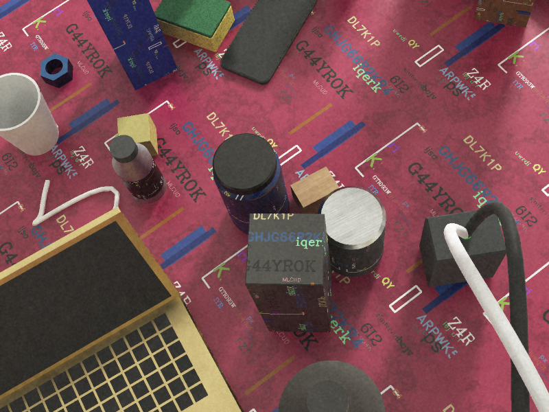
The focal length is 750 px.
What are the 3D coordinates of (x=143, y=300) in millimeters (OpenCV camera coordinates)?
(-152, 109, 867)

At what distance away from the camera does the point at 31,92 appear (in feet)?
3.176

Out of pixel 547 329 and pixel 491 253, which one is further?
pixel 547 329

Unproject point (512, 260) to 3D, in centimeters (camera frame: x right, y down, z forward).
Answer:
(16.8, 3.8, 52.8)

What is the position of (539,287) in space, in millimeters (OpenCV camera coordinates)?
(306, 94, 867)

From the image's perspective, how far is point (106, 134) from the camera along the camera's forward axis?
1005 mm

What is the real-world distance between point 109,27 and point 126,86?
0.142 metres

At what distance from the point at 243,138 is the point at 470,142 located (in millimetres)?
307

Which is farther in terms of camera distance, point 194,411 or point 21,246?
point 21,246

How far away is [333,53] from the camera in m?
1.015

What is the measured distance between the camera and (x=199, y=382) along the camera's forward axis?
2.808ft

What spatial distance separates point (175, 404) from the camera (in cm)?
84.9

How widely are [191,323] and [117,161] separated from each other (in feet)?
0.682

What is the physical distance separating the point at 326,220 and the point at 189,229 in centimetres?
21.1

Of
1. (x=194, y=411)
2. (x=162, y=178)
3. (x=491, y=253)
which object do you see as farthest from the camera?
(x=162, y=178)

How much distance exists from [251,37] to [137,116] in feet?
0.645

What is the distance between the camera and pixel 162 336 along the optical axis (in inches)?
34.62

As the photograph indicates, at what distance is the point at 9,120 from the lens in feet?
3.255

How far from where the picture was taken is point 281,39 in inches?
40.25

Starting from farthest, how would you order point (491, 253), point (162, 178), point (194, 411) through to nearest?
point (162, 178) > point (194, 411) > point (491, 253)

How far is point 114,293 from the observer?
2.727 ft

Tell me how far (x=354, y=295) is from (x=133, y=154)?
1.004ft

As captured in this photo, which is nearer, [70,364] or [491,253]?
[491,253]
